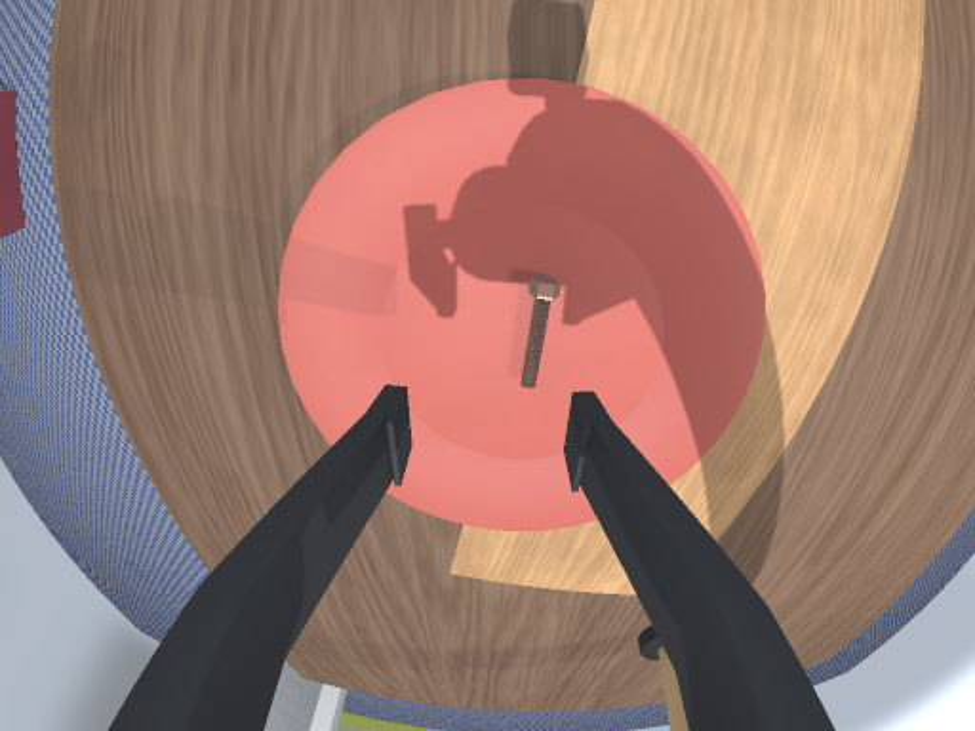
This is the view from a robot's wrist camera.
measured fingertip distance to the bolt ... 3 inches
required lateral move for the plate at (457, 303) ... left
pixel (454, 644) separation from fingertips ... 16 inches
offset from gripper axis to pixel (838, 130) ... right 7 inches and up 5 inches
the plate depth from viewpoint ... 8 inches
